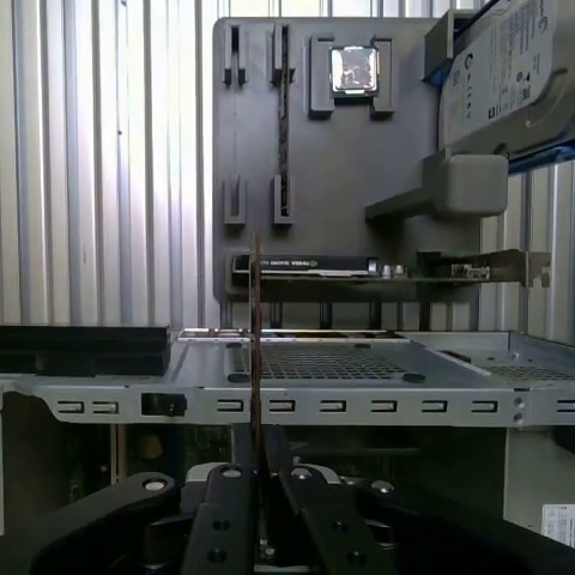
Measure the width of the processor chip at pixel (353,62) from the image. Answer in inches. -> 1.4 in
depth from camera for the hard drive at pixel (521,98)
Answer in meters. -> 0.263 m
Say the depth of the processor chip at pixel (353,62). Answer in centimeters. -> 34.3 cm
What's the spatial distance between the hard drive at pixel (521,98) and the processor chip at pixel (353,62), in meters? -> 0.123 m
